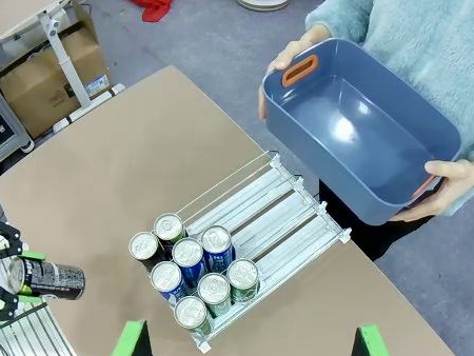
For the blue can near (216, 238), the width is 0.045 metres.
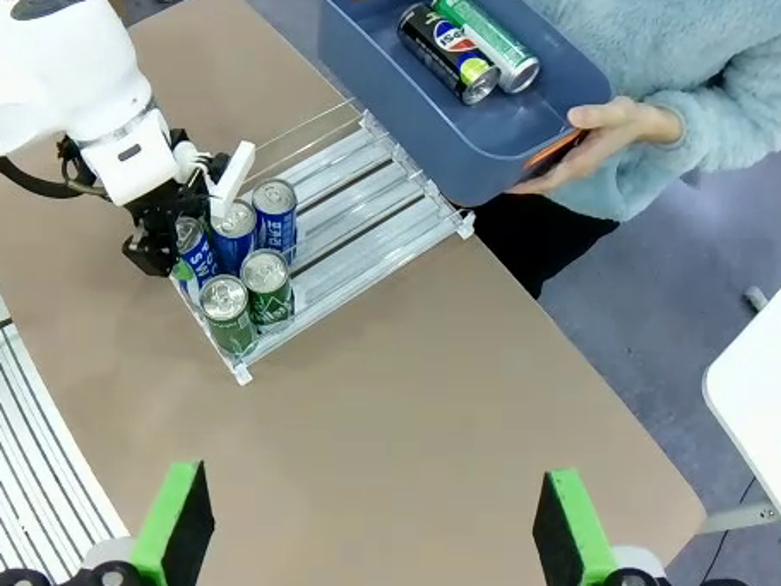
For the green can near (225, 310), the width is 0.043 metres.
